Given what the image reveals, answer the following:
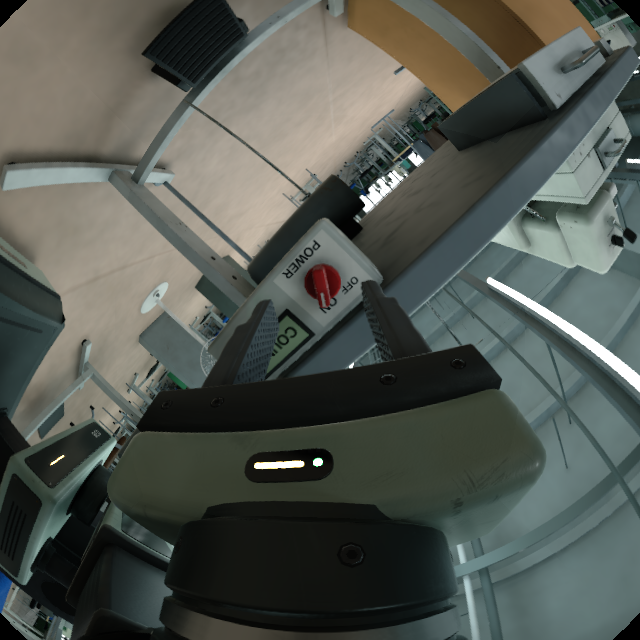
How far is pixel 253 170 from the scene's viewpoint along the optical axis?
1.619 m

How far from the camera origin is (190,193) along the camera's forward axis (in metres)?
1.157

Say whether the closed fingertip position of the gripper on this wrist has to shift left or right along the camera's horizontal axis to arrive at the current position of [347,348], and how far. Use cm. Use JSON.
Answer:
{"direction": "right", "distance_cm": 2.8}

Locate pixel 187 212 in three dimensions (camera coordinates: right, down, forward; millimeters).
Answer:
(-772, -627, 1301)

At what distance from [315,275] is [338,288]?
0.031 meters

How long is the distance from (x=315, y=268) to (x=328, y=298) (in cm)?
2.8

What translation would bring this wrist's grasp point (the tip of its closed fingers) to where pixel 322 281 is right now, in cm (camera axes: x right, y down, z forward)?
(0.3, -2.1, 2.8)

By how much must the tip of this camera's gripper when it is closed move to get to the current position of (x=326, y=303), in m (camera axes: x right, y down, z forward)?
(0.006, -0.004, 0.035)

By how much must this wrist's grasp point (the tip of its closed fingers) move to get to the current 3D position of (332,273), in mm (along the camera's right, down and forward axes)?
(12, -31, 43)

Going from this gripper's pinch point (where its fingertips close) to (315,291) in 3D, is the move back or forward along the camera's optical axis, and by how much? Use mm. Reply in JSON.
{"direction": "forward", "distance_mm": 50}

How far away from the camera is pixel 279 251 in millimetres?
667

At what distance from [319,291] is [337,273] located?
1.06 inches

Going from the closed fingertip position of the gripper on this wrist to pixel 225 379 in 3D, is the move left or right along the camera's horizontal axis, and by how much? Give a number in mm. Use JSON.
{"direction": "left", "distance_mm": 38}

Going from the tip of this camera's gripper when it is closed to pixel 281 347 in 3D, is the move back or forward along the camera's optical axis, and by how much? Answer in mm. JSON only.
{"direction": "forward", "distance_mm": 88}

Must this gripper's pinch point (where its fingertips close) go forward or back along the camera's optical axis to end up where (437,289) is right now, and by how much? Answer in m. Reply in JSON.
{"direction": "forward", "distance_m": 0.042}

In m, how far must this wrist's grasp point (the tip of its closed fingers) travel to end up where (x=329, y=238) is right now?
0.076

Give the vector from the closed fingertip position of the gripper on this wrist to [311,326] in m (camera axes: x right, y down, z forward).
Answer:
(-0.008, 0.017, 0.078)

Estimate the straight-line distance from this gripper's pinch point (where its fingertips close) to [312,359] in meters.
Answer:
0.095

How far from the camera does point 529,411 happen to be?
242.3 cm

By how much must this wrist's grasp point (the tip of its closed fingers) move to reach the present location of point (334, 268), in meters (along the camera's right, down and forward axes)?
(0.014, -0.036, 0.047)
